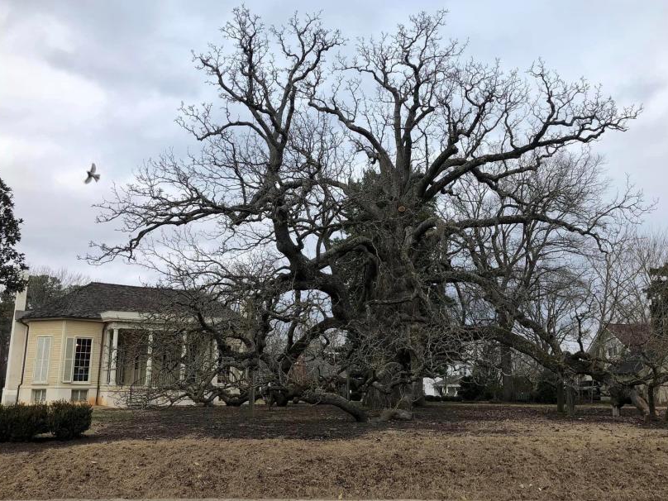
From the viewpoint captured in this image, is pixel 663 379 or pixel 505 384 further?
pixel 505 384

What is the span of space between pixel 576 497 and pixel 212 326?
819 centimetres

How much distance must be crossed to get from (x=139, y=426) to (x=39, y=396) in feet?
51.7

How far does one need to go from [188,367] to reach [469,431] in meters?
6.45

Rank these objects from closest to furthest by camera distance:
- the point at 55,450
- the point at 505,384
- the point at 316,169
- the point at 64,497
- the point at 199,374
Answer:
the point at 64,497 → the point at 55,450 → the point at 199,374 → the point at 316,169 → the point at 505,384

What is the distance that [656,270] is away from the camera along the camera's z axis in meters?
26.3

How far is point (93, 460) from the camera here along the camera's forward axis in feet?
34.4

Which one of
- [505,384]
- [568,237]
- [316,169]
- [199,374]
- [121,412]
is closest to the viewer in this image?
[199,374]

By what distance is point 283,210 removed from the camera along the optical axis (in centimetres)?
1548

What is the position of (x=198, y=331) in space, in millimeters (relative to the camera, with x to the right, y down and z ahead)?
(-3041, 1816, 13799)

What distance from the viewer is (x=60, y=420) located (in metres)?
12.5

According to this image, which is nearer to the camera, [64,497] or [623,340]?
[64,497]

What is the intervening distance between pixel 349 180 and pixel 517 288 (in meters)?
5.87

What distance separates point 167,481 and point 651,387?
12.0 meters

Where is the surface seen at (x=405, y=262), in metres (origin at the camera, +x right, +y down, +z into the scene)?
(2.08, 0.35, 17.54)

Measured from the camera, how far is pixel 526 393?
34086 mm

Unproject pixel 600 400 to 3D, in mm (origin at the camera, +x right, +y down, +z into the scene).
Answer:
(14982, 8430, 33484)

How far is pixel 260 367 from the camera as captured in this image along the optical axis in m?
13.4

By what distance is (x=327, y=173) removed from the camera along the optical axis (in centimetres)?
1787

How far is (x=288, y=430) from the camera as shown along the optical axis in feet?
45.3

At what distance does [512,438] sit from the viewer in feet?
38.7

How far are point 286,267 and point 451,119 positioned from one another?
687cm

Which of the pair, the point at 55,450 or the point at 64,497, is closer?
the point at 64,497
